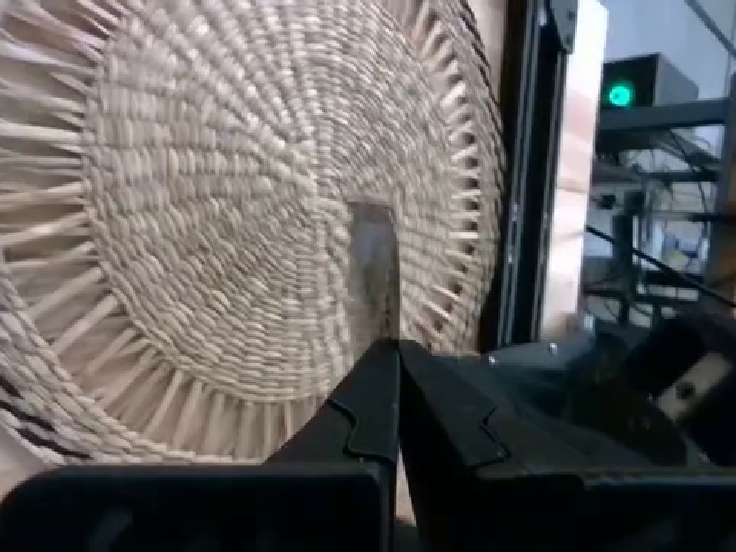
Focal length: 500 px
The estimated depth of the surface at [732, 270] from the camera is 1156 millimetres.
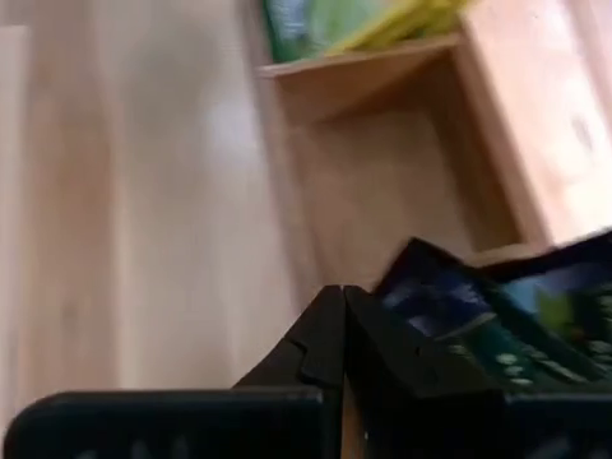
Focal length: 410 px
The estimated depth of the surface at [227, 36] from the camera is 201 millimetres.
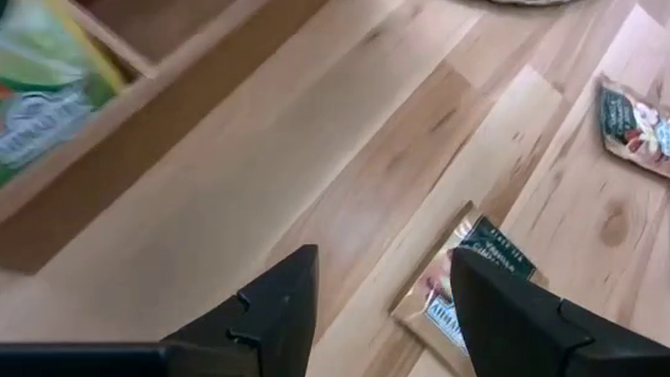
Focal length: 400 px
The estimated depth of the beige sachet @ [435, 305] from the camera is 192 millimetres.
